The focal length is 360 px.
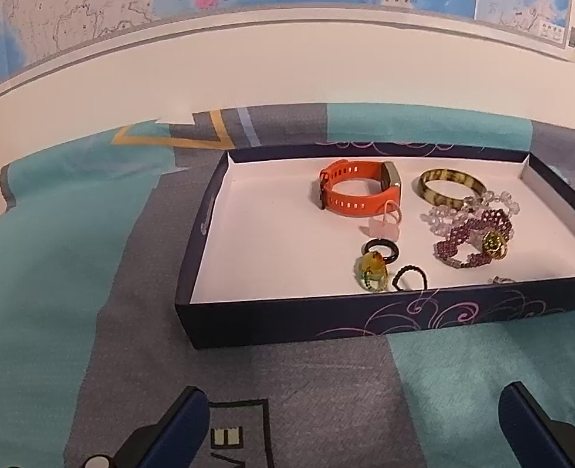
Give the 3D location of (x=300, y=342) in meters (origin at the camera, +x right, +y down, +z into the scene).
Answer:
(0.006, 0.053, 0.174)

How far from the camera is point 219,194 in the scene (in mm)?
279

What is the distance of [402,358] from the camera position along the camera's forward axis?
16.1cm

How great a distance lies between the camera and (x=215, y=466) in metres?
0.124

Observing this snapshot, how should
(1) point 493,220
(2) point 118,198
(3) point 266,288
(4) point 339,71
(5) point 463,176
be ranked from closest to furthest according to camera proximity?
(3) point 266,288, (1) point 493,220, (5) point 463,176, (2) point 118,198, (4) point 339,71

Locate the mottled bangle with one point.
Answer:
[451, 185]

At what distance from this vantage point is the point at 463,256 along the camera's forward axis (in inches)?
8.58

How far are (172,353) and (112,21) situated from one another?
14.05 inches

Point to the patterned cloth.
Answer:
(27, 236)

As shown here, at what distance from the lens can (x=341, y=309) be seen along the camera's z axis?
16.1 centimetres

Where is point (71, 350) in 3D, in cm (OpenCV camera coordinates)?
(-13.2, 6.2, 17.9)

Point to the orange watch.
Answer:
(359, 188)

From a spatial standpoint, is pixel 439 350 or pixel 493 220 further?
pixel 493 220

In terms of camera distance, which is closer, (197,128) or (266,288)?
(266,288)

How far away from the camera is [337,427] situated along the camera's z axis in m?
0.136

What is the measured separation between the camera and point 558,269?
0.200 m

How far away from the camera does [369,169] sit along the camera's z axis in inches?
11.71

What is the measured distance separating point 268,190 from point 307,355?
0.164 m

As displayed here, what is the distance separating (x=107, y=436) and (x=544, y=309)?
0.799 feet

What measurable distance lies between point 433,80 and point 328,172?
191mm
